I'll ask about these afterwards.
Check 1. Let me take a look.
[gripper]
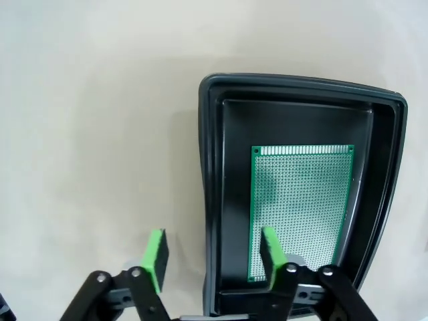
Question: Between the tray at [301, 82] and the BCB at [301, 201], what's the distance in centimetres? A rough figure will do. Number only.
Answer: 9

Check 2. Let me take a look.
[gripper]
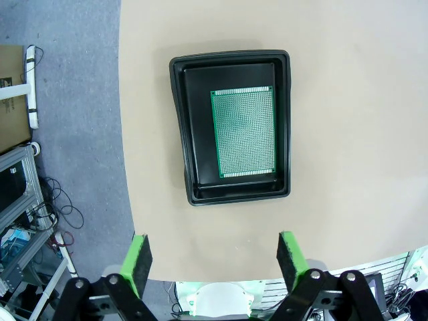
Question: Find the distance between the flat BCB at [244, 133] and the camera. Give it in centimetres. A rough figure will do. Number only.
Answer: 31

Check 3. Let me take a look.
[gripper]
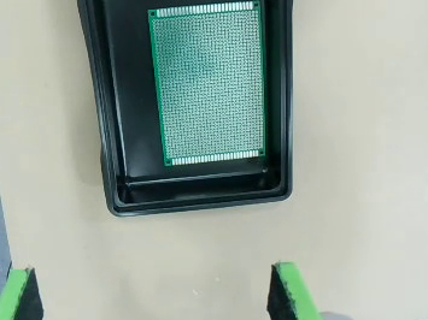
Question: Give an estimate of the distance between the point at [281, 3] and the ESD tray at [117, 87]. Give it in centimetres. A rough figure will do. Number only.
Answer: 13

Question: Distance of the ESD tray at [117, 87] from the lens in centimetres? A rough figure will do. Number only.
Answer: 30

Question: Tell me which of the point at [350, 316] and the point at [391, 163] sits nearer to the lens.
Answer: point at [391, 163]

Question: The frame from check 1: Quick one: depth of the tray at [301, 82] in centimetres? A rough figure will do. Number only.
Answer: 12

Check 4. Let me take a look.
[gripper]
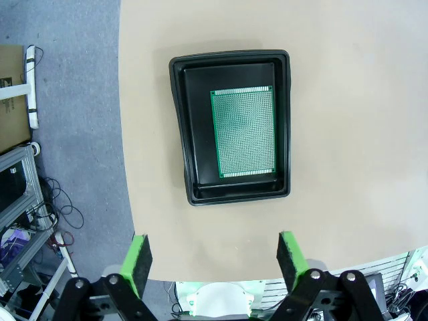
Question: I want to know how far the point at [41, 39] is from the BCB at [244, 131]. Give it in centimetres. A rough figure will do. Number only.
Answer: 135

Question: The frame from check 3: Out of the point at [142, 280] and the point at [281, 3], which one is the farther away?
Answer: point at [142, 280]

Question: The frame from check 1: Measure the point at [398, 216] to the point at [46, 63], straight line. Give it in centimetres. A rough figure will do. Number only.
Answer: 34

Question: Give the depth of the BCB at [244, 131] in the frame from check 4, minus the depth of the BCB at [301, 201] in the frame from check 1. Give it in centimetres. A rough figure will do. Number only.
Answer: 14

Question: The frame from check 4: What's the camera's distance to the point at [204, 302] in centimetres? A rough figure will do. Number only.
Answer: 54

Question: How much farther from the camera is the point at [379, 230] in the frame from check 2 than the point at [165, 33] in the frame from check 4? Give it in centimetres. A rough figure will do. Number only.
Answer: 12

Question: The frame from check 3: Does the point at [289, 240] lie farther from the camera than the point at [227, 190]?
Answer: yes

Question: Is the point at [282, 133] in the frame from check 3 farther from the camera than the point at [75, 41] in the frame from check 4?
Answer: no

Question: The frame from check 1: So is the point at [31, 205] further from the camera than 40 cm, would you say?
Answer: no

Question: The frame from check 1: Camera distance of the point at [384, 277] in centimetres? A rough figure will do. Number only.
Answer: 21

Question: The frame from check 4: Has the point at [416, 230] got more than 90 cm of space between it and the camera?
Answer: no

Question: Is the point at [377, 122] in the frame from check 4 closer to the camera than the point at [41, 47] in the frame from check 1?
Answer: no

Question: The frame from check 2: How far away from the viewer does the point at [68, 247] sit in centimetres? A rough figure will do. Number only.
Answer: 146

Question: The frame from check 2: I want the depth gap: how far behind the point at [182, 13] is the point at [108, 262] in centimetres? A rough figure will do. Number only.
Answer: 124

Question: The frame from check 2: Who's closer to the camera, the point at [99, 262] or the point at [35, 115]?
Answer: point at [35, 115]

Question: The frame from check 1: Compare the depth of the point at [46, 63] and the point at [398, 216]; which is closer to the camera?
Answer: point at [46, 63]

